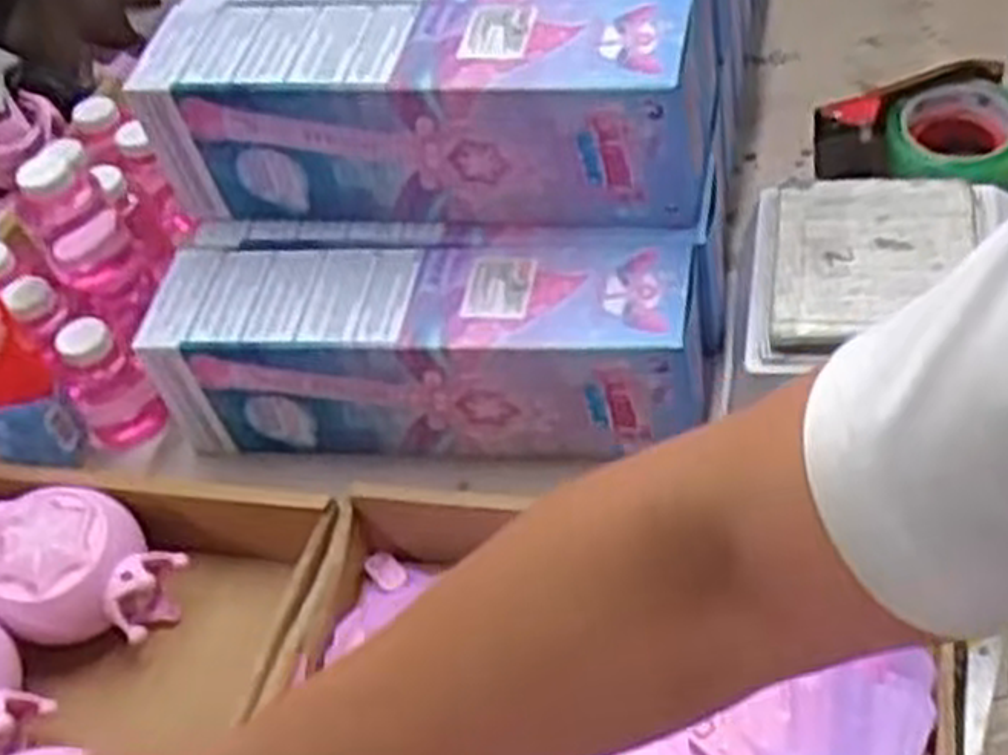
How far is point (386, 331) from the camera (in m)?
0.729
